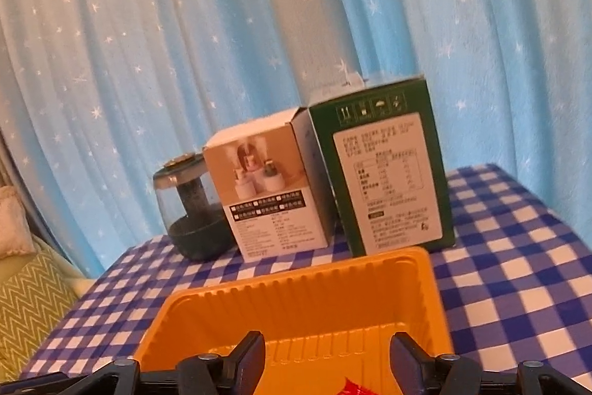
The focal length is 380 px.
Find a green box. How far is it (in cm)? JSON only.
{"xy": [377, 138], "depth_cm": 38.7}
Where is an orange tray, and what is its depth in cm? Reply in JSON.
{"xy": [327, 322], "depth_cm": 36.7}
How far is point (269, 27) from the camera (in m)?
0.718
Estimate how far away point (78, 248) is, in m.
1.264
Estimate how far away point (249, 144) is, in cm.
48.0
